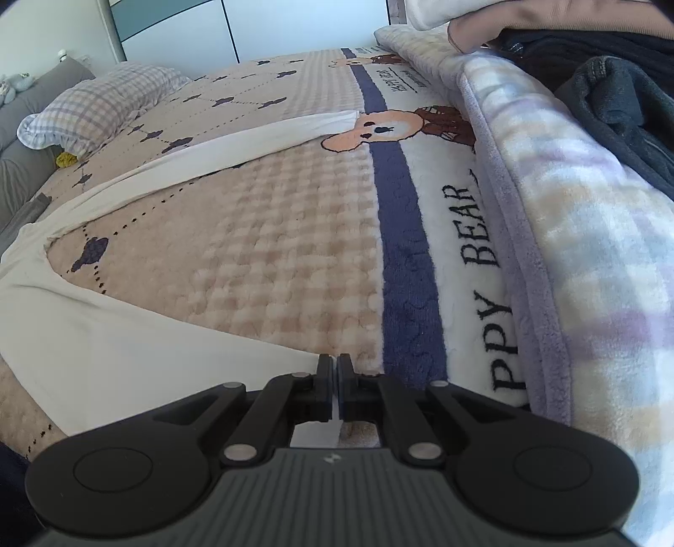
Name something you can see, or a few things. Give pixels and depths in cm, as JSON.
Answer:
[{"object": "checked blanket", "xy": [569, 261], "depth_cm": 10.0}]

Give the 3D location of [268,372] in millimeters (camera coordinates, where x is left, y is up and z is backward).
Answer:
(33, -45, -156)

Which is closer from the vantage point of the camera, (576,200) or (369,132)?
(576,200)

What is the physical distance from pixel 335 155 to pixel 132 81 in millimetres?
1158

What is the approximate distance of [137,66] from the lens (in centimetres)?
93.4

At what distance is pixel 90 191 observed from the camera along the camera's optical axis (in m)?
0.424

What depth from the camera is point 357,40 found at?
1365 millimetres

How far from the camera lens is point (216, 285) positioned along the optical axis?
0.229 m

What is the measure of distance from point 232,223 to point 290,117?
0.924 feet

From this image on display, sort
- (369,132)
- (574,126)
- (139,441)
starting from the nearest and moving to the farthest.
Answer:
(139,441)
(574,126)
(369,132)

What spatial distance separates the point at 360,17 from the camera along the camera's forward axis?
125.6 cm

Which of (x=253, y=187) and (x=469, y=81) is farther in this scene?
(x=253, y=187)

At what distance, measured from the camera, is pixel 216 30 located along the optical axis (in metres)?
1.283

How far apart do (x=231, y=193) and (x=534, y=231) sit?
29.2 centimetres

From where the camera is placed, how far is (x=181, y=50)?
4.419 feet

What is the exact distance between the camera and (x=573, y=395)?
82 mm

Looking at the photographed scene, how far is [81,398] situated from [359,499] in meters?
0.239

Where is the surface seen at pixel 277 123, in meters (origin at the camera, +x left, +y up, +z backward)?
(0.083, 0.246, -0.425)
